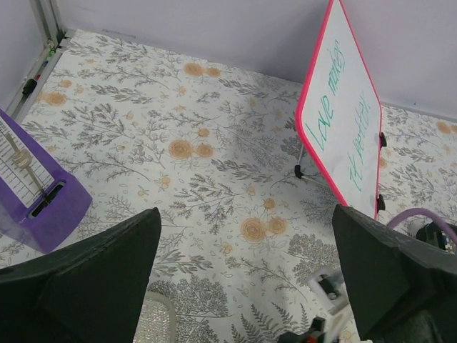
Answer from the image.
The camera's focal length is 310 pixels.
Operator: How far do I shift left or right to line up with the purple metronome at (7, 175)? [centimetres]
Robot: 23.4 to the left
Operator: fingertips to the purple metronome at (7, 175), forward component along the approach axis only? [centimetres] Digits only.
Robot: 10.7
